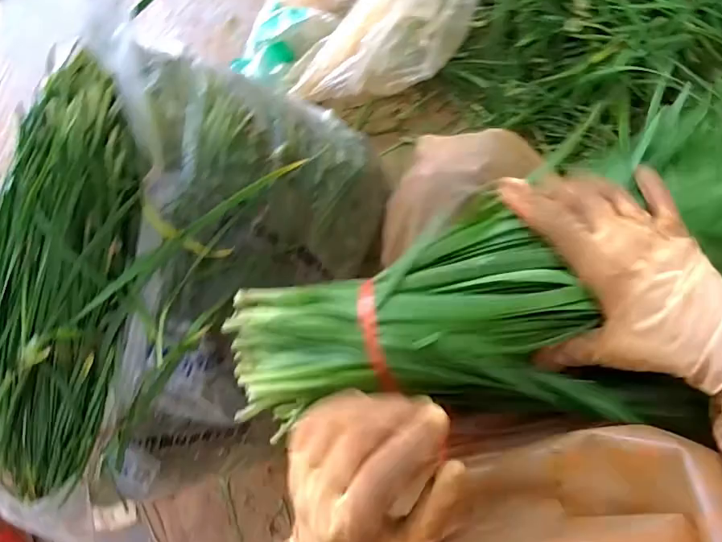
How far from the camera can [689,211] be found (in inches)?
10.36

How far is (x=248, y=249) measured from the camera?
517mm

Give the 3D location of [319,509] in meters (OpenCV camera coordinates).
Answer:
(-0.025, 0.116, 0.226)

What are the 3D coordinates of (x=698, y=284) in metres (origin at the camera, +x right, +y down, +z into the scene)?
(0.175, 0.003, 0.214)

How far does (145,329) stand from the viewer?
1.406 ft

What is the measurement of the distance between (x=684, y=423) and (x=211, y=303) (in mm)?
424

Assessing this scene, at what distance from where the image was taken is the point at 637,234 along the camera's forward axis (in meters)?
0.241

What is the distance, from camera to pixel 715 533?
0.478 feet

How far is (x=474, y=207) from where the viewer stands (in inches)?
12.79

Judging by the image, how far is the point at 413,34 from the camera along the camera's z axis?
71.5cm

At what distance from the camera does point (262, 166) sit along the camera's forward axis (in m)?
0.517

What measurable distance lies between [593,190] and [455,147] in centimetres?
11.9

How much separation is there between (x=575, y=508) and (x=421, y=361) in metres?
0.128

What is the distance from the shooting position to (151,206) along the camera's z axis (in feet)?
1.335

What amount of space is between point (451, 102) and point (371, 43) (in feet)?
0.552

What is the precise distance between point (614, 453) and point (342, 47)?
2.360 ft

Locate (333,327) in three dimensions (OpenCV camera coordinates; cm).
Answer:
(-1.6, 3.3, 29.5)
